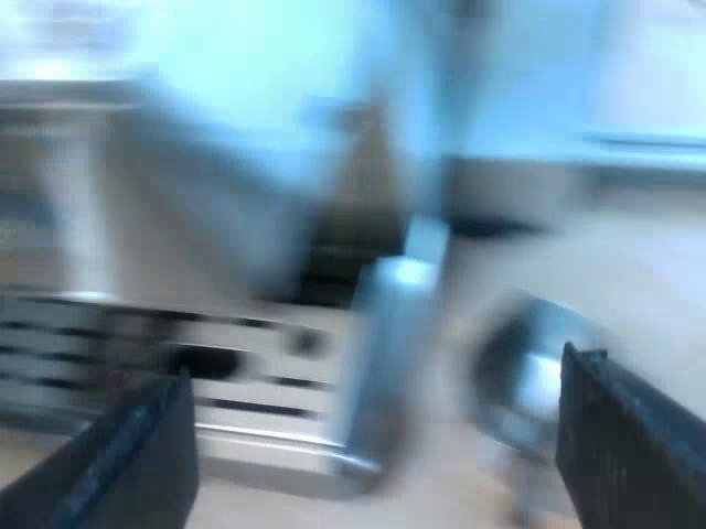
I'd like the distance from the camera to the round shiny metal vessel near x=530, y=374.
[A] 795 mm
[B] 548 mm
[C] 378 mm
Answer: C
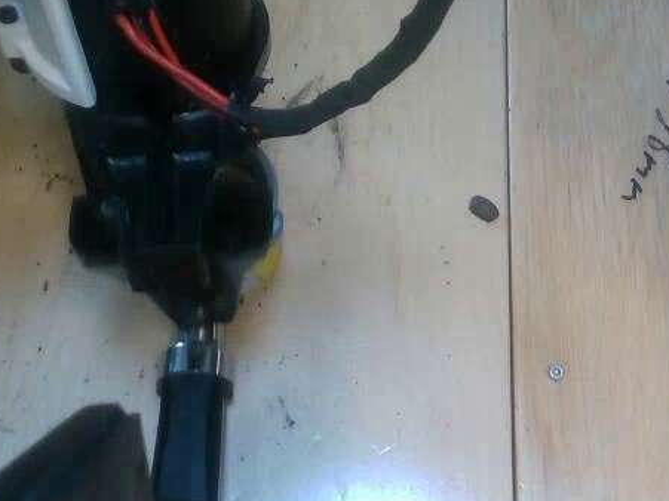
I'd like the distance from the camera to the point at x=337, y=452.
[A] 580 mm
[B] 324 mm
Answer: B
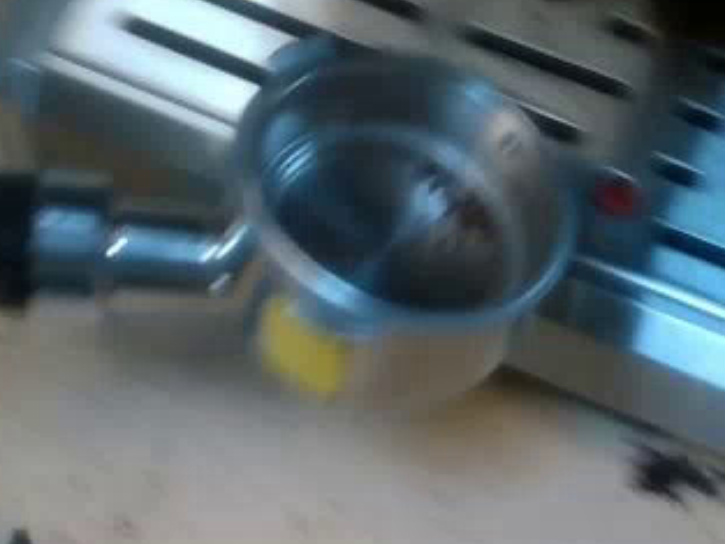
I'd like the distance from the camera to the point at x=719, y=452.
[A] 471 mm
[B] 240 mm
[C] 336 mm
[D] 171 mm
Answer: C
